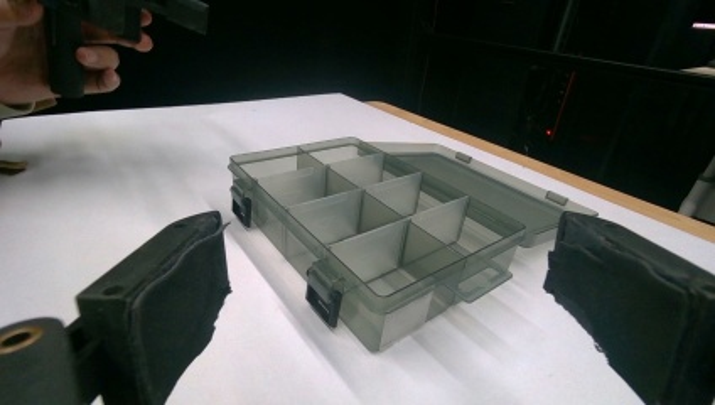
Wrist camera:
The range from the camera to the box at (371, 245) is 22.7 centimeters.
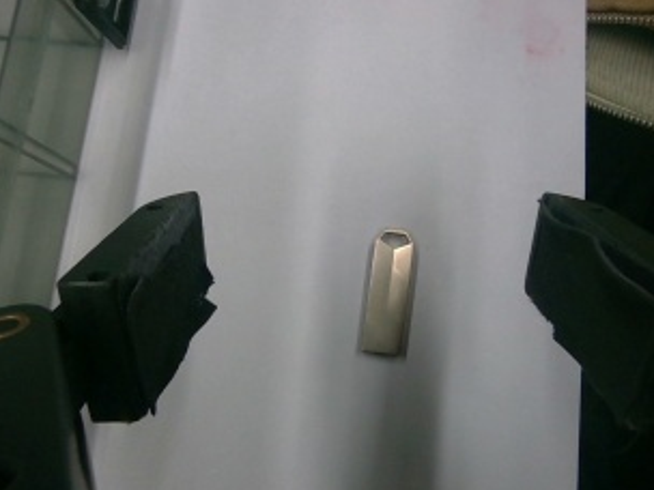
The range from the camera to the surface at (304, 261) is 14.9 centimeters.
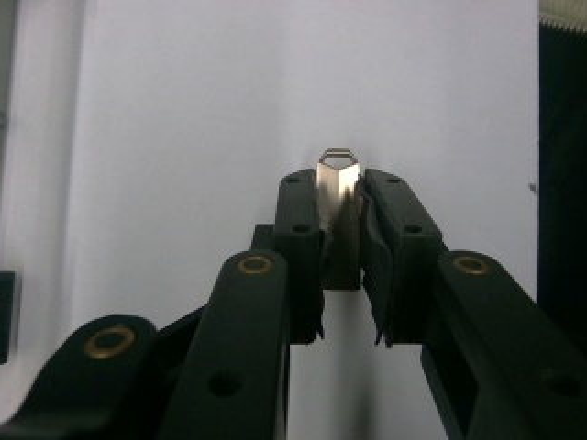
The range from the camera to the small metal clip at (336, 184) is 9.8 centimeters.
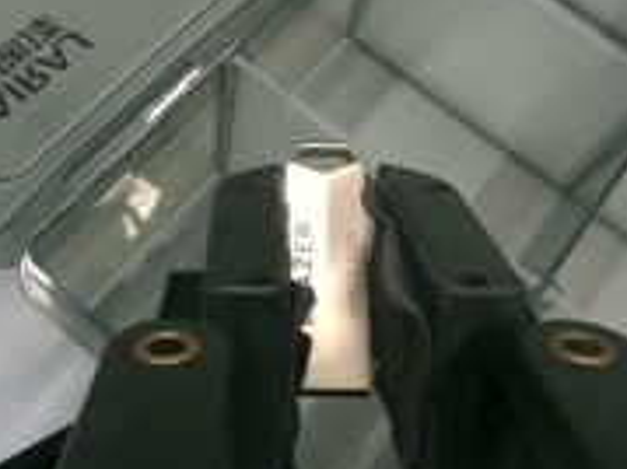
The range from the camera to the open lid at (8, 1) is 16.1 centimeters.
